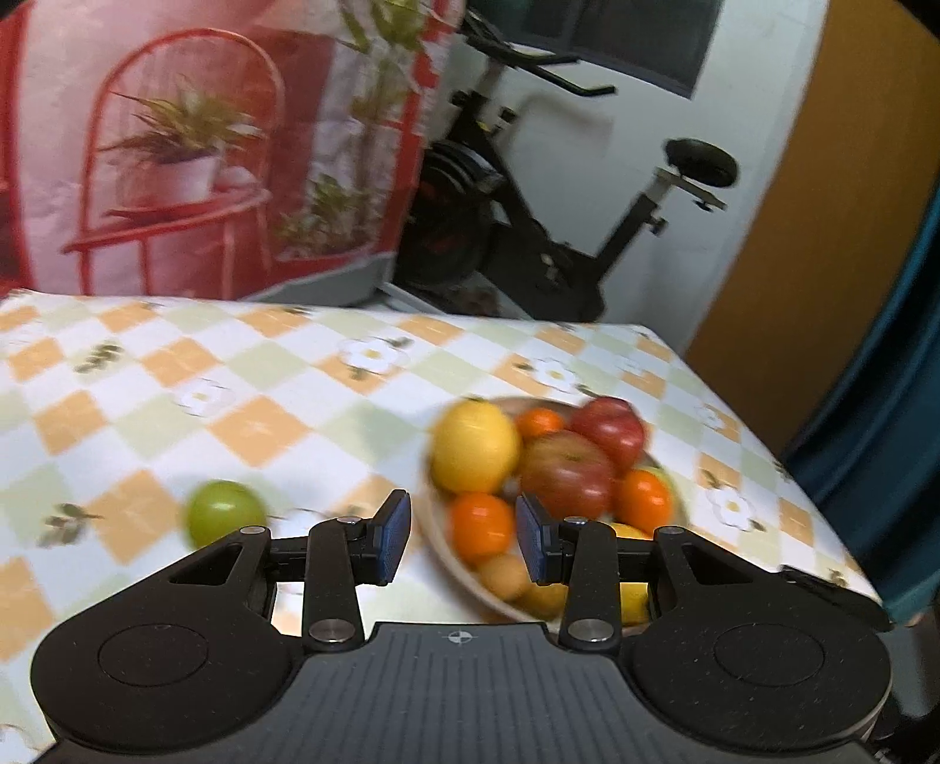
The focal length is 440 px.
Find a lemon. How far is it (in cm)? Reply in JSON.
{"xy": [474, 444], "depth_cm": 24.8}
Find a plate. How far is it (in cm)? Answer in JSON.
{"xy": [429, 508], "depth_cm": 24.4}
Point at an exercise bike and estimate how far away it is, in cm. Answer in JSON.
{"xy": [452, 237], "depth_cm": 128.2}
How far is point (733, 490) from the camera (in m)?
0.358
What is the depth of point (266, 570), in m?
0.084
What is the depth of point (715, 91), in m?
0.907
